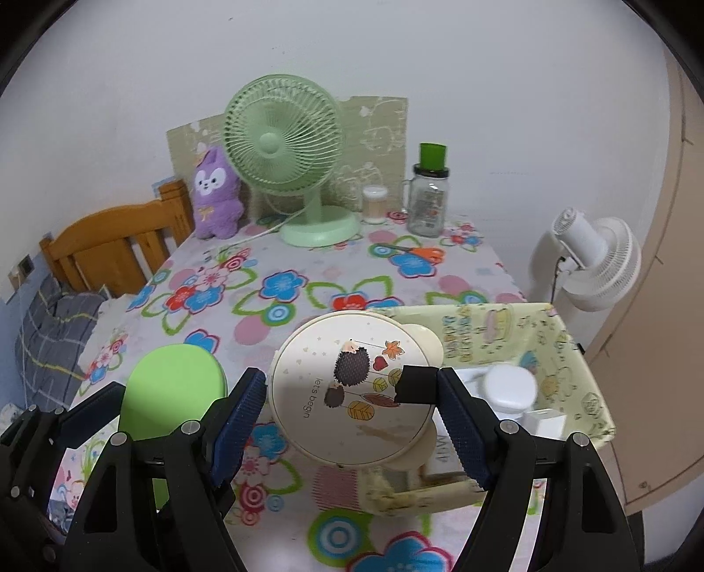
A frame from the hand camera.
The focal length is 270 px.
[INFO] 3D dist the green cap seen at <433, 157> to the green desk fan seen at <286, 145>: 261 mm.
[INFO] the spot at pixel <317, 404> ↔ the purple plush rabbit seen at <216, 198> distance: 565 mm.
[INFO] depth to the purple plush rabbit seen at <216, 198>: 516 mm.
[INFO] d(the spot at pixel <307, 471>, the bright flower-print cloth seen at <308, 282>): 284 mm.
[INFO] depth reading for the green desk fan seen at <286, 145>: 348 mm.
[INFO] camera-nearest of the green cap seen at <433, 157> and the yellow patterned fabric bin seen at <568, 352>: The yellow patterned fabric bin.
